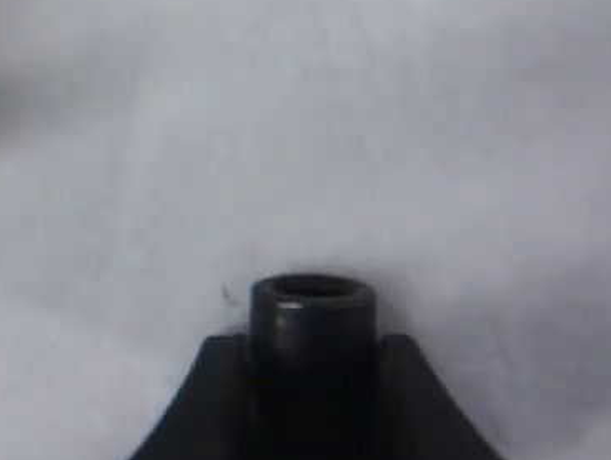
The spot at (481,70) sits twelve centimetres from the camera.
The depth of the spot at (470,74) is twelve centimetres.
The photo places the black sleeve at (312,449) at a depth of eleven centimetres.
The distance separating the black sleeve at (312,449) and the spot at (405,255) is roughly three centimetres.
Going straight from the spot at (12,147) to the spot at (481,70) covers seven centimetres.
